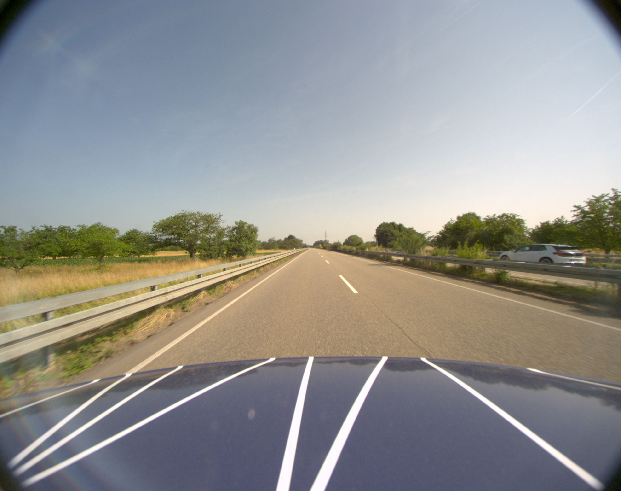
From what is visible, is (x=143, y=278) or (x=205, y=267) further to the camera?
(x=205, y=267)

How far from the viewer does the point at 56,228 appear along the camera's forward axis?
1907 inches

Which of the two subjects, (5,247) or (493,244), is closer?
(5,247)

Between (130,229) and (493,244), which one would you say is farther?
(130,229)

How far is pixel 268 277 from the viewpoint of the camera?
12007mm

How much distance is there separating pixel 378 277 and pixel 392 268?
4335mm

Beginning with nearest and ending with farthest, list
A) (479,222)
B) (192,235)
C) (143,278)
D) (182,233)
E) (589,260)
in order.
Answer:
(589,260), (143,278), (182,233), (192,235), (479,222)

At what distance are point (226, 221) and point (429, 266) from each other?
3462cm

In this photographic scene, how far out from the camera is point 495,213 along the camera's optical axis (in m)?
33.7

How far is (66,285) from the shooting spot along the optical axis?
10327 mm

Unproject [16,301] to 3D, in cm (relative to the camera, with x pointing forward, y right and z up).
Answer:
(874, -1184, -213)

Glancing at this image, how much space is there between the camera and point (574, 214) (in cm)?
2523

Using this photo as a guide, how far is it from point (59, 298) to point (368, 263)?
18.4m

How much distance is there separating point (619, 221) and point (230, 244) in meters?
44.6

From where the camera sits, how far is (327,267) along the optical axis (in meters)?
16.5

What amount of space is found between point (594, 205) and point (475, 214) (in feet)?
76.8

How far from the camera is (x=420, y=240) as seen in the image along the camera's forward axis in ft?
47.9

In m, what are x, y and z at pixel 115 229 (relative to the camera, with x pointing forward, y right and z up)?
(25.75, -23.20, 2.22)

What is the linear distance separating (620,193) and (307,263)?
3292 centimetres

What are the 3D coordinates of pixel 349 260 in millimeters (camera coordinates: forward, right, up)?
(21600, 3710, -1293)

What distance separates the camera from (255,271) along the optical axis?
13360 millimetres

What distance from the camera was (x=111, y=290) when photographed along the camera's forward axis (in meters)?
12.5

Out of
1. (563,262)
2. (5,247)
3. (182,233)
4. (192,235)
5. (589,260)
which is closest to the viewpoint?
(589,260)
